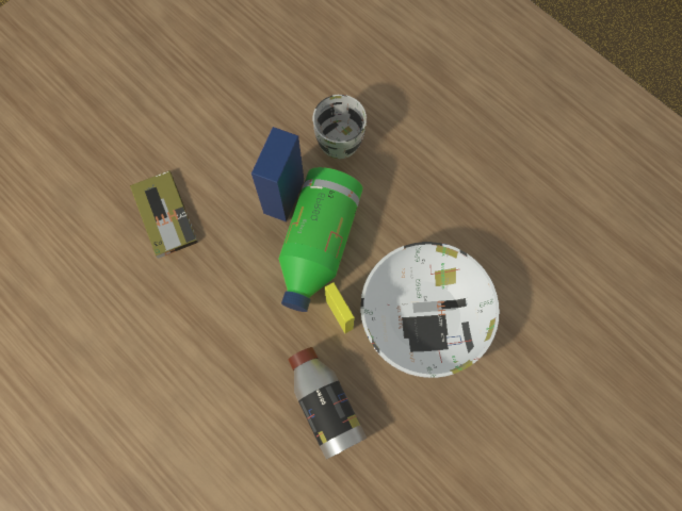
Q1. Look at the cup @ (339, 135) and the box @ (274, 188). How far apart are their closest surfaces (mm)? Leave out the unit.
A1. 37

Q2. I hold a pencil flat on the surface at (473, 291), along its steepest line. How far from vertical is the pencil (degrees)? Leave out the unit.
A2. 44

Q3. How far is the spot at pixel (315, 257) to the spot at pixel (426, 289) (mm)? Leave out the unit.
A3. 140

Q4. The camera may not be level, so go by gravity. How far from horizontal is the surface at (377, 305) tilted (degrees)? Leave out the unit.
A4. 41

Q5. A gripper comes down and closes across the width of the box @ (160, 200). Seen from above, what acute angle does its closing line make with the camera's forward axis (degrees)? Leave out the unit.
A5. 67

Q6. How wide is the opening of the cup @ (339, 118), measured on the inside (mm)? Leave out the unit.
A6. 58

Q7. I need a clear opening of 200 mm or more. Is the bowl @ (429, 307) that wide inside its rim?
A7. no

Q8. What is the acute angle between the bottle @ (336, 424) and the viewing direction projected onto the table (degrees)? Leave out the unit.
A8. 27

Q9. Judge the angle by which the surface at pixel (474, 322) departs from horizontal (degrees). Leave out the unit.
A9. 41

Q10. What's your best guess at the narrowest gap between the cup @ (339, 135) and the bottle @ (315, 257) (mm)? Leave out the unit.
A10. 35

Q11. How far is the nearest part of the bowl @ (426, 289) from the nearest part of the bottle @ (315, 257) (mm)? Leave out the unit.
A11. 35

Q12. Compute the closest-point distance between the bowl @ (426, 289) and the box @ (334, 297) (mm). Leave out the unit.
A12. 9

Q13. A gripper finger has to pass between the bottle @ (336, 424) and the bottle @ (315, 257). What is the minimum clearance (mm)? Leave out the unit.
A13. 39

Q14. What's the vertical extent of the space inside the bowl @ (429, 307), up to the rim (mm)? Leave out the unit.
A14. 43

